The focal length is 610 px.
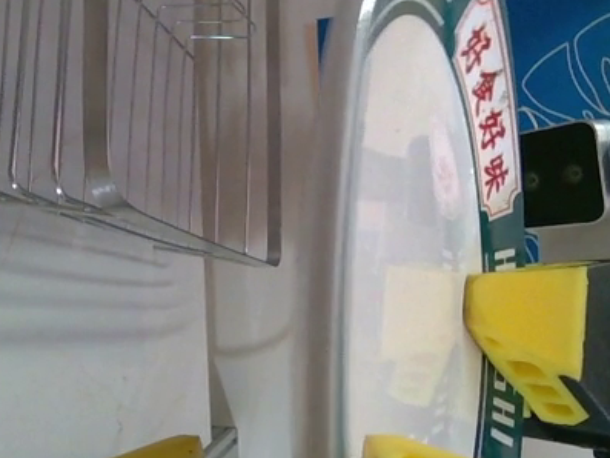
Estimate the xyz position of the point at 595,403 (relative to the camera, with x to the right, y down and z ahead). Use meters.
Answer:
(0.089, 0.054, 0.188)

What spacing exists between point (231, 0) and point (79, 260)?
43.7 cm

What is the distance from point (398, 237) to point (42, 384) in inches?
13.25

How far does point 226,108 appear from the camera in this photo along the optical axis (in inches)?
29.40

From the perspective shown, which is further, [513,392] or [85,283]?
[85,283]

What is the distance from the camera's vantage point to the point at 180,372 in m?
0.601

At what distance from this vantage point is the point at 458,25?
15.4 cm

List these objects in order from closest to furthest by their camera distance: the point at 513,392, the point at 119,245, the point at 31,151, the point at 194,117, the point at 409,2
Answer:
the point at 409,2 → the point at 513,392 → the point at 31,151 → the point at 119,245 → the point at 194,117

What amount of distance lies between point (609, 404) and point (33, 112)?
0.365 m

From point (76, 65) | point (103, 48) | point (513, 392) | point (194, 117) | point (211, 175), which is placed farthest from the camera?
point (211, 175)

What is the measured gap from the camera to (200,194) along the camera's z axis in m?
0.668

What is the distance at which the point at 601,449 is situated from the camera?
0.218m

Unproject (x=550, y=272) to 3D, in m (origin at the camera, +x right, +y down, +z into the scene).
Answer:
(0.074, 0.013, 0.187)

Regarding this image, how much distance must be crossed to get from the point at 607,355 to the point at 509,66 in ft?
0.313

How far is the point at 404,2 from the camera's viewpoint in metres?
0.122

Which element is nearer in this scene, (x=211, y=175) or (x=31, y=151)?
(x=31, y=151)

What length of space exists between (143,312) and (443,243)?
41.5cm

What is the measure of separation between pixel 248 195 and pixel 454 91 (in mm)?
584

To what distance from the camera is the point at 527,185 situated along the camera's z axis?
10.30 inches

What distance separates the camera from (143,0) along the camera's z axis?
550 mm

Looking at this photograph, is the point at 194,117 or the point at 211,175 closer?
the point at 194,117

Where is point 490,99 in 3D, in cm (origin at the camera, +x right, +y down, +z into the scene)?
(5.4, -3.8, 18.1)

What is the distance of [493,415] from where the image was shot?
0.195 m
